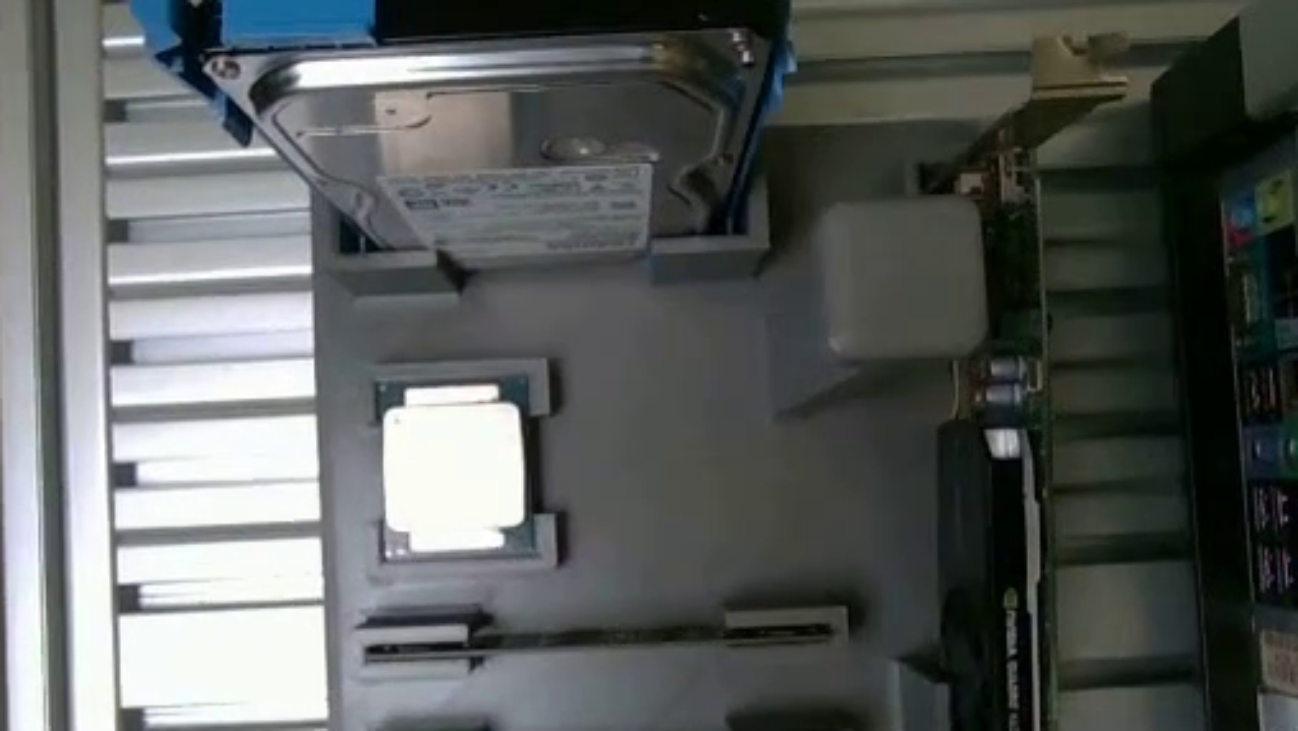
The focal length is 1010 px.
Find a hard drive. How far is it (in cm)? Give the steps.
Location: (514, 106)
Edges: (210, 97), (772, 97)
Span in the image = 772 - 210 = 562 px
Actual span ≈ 10.8 cm
Distance = focal length × actual span / span in the image = 1010 × 10.8 / 562 = 19.4 cm
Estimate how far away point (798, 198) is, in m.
0.322
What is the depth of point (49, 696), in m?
0.323
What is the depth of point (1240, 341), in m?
0.300
